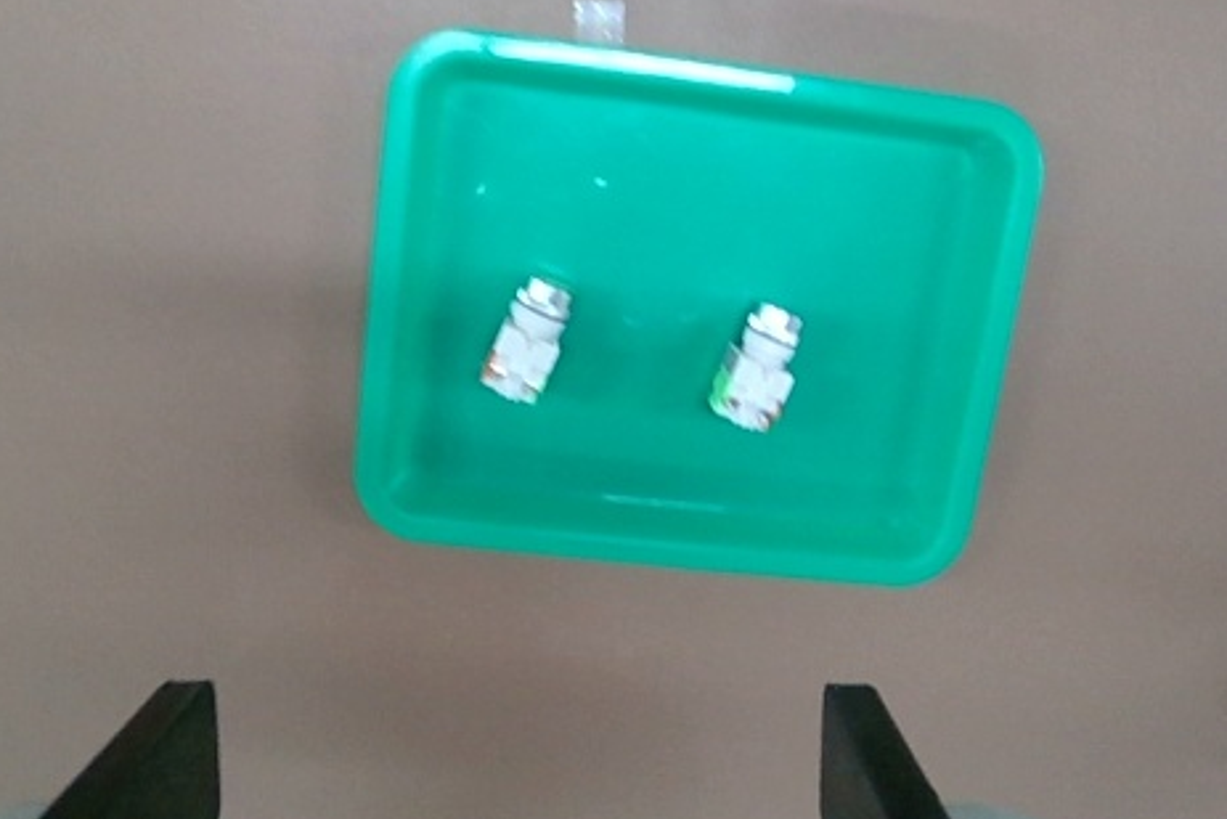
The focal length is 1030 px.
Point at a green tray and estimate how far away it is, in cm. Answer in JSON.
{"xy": [682, 189], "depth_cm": 54.3}
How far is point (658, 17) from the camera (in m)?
0.525
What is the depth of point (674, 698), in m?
0.602
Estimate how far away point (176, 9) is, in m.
0.511
